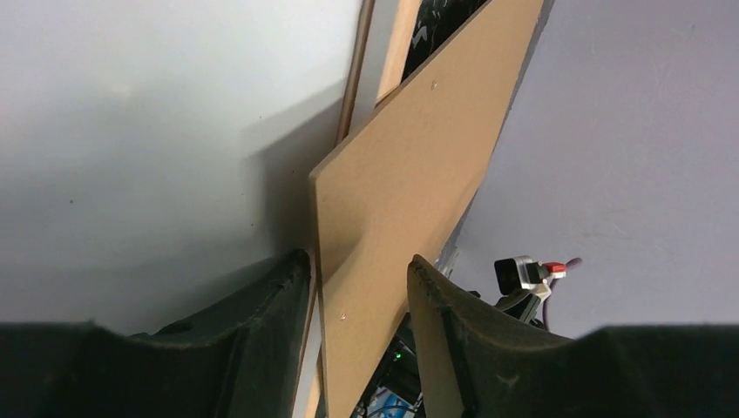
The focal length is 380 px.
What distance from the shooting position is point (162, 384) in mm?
46

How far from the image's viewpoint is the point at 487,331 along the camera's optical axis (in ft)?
0.236

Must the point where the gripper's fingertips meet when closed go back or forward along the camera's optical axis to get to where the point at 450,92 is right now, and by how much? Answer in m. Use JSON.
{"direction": "forward", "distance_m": 0.041}

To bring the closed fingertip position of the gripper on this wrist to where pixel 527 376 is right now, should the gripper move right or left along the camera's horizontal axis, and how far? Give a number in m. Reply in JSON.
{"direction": "right", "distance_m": 0.023}

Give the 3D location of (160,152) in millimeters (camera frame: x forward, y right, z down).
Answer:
(80, -43, -13)

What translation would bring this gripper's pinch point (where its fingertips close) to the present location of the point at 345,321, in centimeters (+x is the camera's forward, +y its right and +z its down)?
(2.7, -0.6, 3.3)

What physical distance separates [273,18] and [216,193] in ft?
0.149

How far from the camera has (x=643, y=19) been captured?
1.528 ft

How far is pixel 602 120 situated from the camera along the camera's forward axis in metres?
0.529

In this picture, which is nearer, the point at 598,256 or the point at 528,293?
the point at 528,293

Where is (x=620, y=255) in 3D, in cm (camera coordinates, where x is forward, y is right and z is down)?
(58.8, 40.7, 6.8)

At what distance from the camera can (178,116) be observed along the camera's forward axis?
79mm

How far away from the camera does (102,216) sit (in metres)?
0.075

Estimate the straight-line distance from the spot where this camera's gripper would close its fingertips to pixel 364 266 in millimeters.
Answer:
22

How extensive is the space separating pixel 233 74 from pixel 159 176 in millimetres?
28

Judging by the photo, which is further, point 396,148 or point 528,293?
point 528,293

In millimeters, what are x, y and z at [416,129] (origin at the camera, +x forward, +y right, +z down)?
(163, 23, -36)

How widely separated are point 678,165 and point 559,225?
176 mm

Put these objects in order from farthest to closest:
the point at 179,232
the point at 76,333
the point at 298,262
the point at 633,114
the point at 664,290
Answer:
the point at 664,290 > the point at 633,114 > the point at 298,262 > the point at 179,232 > the point at 76,333

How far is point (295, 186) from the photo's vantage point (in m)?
0.128

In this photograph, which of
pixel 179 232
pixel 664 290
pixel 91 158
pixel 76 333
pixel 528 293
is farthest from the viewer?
pixel 664 290

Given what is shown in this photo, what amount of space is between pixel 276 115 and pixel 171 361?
0.074m

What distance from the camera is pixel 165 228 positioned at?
8.9cm

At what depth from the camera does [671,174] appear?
512mm

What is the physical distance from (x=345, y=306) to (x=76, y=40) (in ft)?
0.440

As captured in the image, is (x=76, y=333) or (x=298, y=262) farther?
(x=298, y=262)

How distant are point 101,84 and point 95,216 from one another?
26 millimetres
